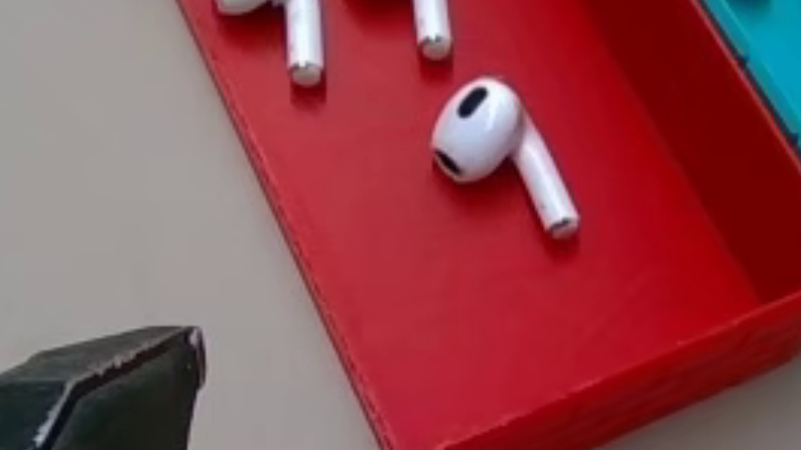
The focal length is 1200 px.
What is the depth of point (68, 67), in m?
0.21
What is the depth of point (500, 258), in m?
0.20
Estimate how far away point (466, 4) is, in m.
0.23
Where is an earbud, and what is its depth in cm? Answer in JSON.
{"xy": [485, 128], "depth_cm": 20.2}
